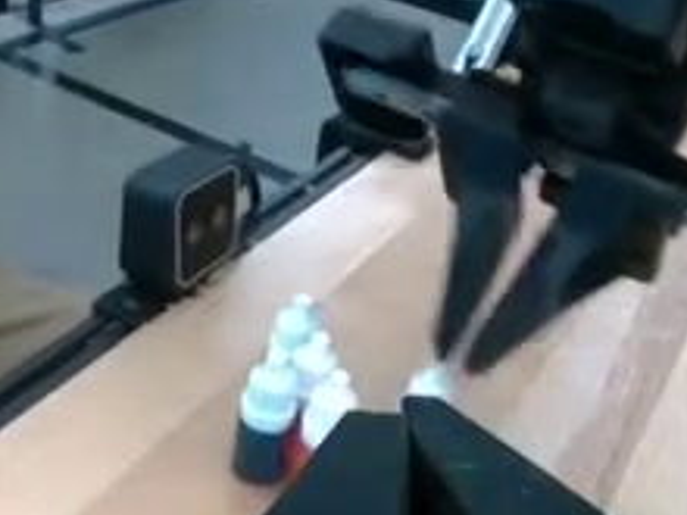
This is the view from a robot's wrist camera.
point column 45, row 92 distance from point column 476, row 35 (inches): 73.9
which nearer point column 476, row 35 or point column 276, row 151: point column 476, row 35
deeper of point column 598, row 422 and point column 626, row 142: point column 598, row 422
